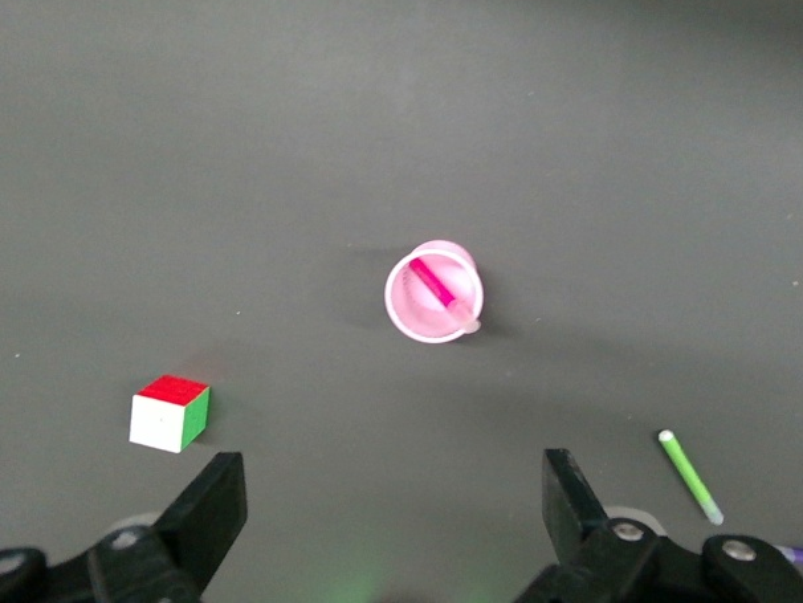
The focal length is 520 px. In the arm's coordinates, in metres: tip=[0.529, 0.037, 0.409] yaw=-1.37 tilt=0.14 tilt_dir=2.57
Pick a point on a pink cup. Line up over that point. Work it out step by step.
Pink cup: pixel (420, 317)
Spot straight below the gripper: (453, 279)
Error right in the picture ≈ -0.033 m
Error up in the picture ≈ -0.033 m
Picture right, in the arm's axes = (cos(yaw), sin(yaw)) = (cos(-1.37), sin(-1.37)) = (0.199, -0.980)
Picture up, in the arm's axes = (-sin(yaw), cos(yaw)) = (0.980, 0.199)
Move = error right × picture right + error up × picture up = -0.033 × (0.199, -0.980) + (-0.033) × (0.980, 0.199) = (-0.039, 0.026) m
Target = tip + move = (0.529, 0.037) + (-0.039, 0.026) = (0.490, 0.063) m
Length of the move = √((-0.039)² + 0.026²) = 0.047 m
Lined up before moving (within 0.02 m)? 0.047 ≥ 0.02, so no
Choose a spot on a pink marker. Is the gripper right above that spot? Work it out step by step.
Pink marker: pixel (431, 281)
Spot straight below the gripper: (453, 279)
Error right in the picture ≈ -0.024 m
Error up in the picture ≈ 0.000 m
Picture right, in the arm's axes = (cos(yaw), sin(yaw)) = (cos(-1.37), sin(-1.37)) = (0.199, -0.980)
Picture up, in the arm's axes = (-sin(yaw), cos(yaw)) = (0.980, 0.199)
Move = error right × picture right + error up × picture up = -0.024 × (0.199, -0.980) + 0.000 × (0.980, 0.199) = (-0.005, 0.024) m
Target = tip + move = (0.529, 0.037) + (-0.005, 0.024) = (0.524, 0.061) m
Length of the move = √((-0.005)² + 0.024²) = 0.025 m
Lined up (within 0.02 m)? 0.025 ≥ 0.02, so no
